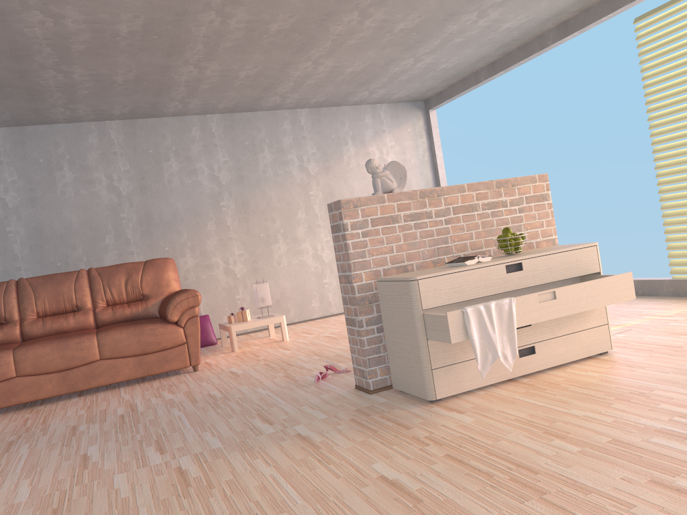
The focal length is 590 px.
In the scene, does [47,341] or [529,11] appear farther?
[529,11]

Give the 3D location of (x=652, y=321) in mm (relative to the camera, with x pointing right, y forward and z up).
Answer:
(2029, 3907, -421)

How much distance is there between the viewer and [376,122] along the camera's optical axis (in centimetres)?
735

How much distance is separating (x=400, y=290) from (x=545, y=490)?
131 centimetres

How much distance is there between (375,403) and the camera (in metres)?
3.00

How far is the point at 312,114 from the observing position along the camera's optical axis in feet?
23.1

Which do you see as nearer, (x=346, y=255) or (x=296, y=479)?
(x=296, y=479)

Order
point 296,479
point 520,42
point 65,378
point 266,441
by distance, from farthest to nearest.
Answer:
point 520,42, point 65,378, point 266,441, point 296,479

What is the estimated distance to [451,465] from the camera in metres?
2.07

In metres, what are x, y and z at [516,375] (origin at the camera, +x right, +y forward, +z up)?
(0.87, 3.00, -0.59)

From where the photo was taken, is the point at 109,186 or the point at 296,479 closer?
the point at 296,479

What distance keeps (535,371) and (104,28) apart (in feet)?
11.2

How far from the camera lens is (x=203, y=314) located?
6470 mm

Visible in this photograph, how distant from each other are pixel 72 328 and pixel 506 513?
13.9 ft

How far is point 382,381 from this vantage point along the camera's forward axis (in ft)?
10.6

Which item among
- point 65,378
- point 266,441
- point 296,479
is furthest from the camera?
point 65,378

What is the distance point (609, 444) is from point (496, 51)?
15.6 feet

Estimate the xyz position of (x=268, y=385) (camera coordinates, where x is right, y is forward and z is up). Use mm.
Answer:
(-485, 3821, -821)

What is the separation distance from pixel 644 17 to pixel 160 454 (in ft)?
15.1

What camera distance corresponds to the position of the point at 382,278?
3.09 metres

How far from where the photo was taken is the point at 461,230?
345 cm

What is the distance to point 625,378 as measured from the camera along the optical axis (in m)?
2.75

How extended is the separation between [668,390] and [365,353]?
1.43 m
